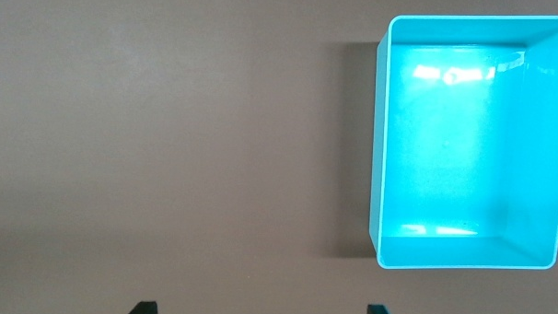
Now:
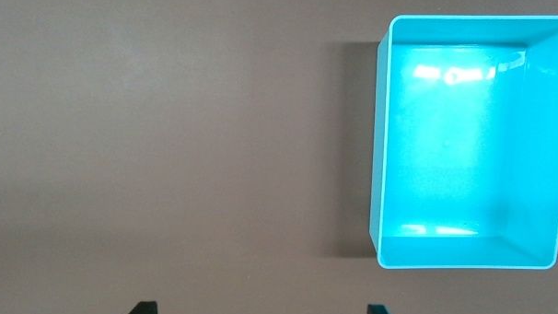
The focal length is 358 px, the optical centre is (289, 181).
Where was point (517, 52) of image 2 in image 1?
[516, 52]
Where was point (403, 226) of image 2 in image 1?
[403, 227]
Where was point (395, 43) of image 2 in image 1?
[394, 43]
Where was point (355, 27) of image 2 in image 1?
[355, 27]
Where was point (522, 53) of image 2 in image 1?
[521, 53]
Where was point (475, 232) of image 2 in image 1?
[475, 232]
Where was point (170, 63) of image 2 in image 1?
[170, 64]
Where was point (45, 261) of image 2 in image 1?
[45, 261]
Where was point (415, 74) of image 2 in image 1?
[415, 74]
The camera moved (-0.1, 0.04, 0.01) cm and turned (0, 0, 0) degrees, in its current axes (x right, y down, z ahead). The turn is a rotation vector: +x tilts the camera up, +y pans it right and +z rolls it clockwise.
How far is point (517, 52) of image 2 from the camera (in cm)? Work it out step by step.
Same point in image 1: (516, 52)
Lens distortion: small
With the camera's turn undone = (516, 52) rotated by (0, 0, 0) degrees = (516, 52)
Disparity in x = 516 - 517 = -1 px, too small to triangulate
Depth ≈ 52.1 cm
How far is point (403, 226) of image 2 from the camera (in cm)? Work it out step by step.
Same point in image 1: (403, 227)
Lens distortion: small
With the camera's turn undone = (403, 227) rotated by (0, 0, 0) degrees = (403, 227)
Disparity in y = 227 - 226 = 1 px, too small to triangulate
Depth ≈ 57.1 cm
